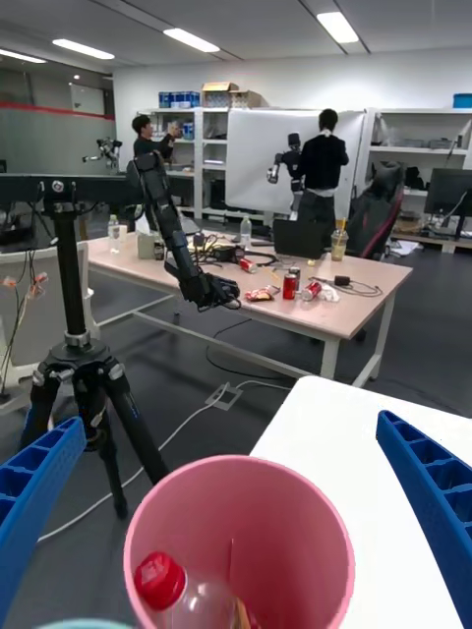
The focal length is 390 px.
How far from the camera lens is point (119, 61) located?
7070 millimetres

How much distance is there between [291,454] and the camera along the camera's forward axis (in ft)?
2.19

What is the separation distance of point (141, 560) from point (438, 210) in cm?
353.0

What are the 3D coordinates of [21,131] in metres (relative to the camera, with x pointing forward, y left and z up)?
(6.491, 3.625, 3.152)

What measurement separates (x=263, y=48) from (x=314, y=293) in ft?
19.50

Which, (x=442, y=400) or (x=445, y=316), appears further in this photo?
(x=445, y=316)

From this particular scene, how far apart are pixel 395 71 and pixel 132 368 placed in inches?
233.06

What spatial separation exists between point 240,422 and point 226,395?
0.808ft

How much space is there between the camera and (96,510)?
147.6 cm

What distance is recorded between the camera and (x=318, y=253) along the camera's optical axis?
87.50 inches

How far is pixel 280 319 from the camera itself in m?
1.48

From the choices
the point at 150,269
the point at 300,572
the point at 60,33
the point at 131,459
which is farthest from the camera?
the point at 60,33

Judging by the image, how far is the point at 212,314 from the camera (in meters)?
3.28

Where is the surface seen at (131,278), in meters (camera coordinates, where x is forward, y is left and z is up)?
(1.918, 0.512, 0.188)

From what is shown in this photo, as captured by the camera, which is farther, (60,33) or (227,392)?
(60,33)

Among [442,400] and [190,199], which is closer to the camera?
[442,400]

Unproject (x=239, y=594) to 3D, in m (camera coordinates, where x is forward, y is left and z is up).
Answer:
(0.369, -0.005, -0.269)

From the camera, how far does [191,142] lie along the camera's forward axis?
23.845 ft

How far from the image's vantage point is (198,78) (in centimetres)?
705.2

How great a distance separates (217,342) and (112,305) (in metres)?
1.42

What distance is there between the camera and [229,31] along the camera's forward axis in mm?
5336

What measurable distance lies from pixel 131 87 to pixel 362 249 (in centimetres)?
707.2

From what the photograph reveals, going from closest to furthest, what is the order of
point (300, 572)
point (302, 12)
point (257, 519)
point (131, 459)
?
1. point (300, 572)
2. point (257, 519)
3. point (131, 459)
4. point (302, 12)
